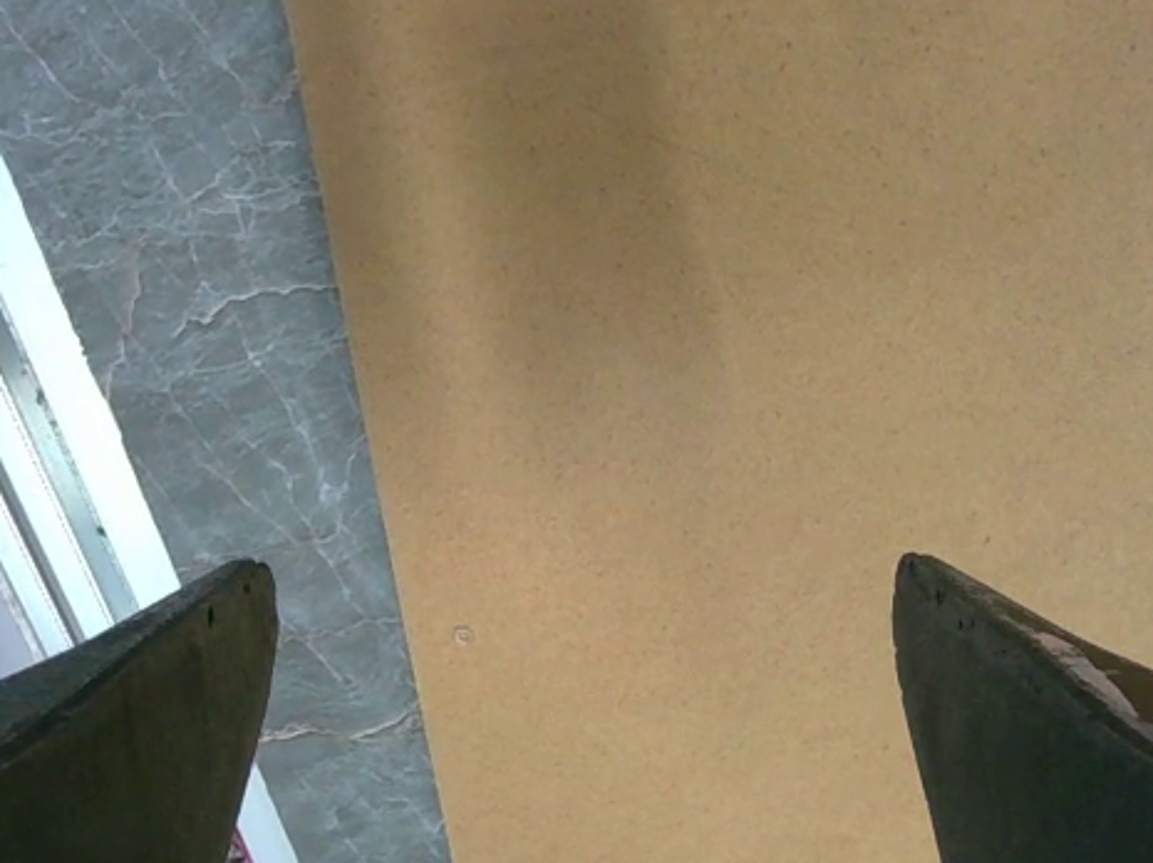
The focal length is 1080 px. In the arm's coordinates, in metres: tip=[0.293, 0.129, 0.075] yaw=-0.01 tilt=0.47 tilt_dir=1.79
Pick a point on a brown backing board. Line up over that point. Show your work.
Brown backing board: at (995, 207)
Where the gripper would land: (619, 402)
Gap right in the image: about 0.065 m
Gap up in the image: about 0.039 m
Image right, in the arm's axes = (cos(yaw), sin(yaw)) = (cos(-0.01), sin(-0.01)) = (1.000, -0.010)
Image up, in the arm's axes = (-sin(yaw), cos(yaw)) = (0.010, 1.000)
Move = gap right * image right + gap up * image up = 0.065 * (1.000, -0.010) + 0.039 * (0.010, 1.000) = (0.065, 0.038) m
Target = tip + move = (0.293, 0.129) + (0.065, 0.038) = (0.358, 0.167) m
Length of the move = sqrt(0.065^2 + 0.038^2) = 0.075 m
Lined up before the move (within 0.02 m)? 0.075 >= 0.02, so no
